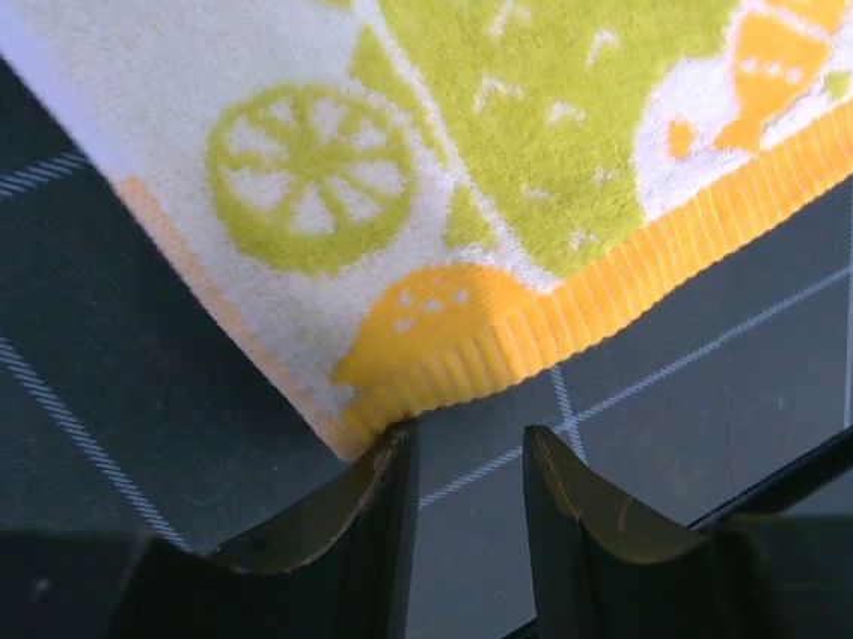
To grab the pastel towel at pixel (416, 196), do I steer left or right?
left

Along the direction of approach, how far does the pastel towel at pixel (416, 196) lie ahead of the tips (centimetres)? Round it.
2

